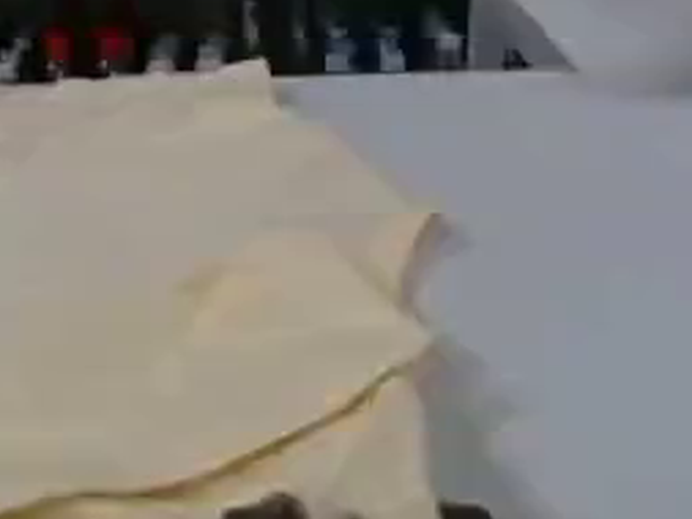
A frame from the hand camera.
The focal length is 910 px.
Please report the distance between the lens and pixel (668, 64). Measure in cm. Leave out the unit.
59.0
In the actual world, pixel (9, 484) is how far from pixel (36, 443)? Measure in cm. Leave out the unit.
1.9
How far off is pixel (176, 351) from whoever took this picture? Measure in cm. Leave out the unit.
29.5
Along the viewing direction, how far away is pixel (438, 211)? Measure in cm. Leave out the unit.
39.7
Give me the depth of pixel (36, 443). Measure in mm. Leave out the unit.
255
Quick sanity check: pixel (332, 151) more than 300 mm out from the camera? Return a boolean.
true
